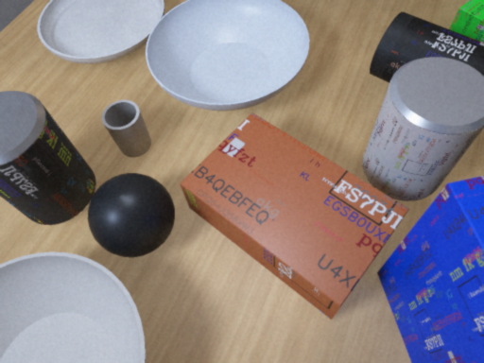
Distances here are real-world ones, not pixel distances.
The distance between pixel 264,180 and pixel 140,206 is 4.0 inches.
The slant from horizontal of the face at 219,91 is 0°.
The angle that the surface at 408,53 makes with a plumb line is 41°.
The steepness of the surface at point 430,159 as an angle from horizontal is 90°.
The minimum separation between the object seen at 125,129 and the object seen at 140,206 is 1.9 inches.
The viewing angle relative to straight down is 30°.
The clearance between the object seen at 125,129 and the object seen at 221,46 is 1.3 inches.
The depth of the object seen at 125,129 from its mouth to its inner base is 1.8 inches.
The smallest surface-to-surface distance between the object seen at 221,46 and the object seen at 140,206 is 3.5 inches.
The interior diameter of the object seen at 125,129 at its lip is 1.2 inches.
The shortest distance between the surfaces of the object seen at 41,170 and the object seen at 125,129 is 1.3 inches.
